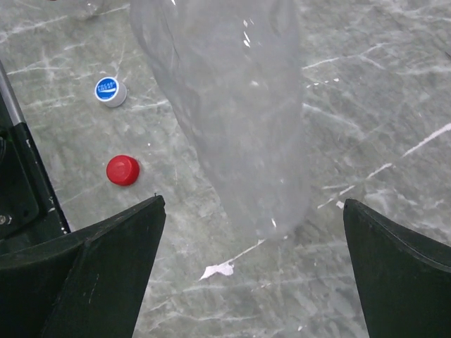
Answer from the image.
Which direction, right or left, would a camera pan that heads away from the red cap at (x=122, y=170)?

right

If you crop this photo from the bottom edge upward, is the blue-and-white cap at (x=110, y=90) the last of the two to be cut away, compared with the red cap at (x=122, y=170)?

yes

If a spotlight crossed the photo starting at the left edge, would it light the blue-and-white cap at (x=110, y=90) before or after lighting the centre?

before

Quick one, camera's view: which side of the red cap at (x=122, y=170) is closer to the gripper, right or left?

right

